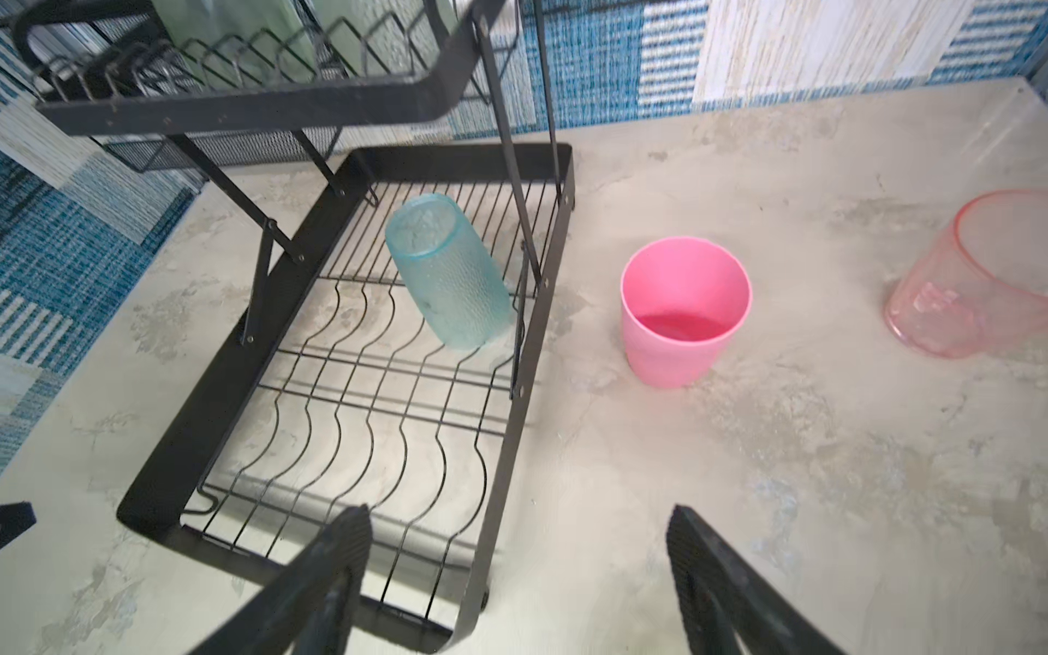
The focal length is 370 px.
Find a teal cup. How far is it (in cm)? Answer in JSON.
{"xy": [448, 272], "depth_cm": 26.5}
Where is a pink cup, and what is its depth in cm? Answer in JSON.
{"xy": [683, 311], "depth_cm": 31.6}
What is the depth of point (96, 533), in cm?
35.9
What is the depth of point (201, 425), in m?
0.329
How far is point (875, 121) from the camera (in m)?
0.402
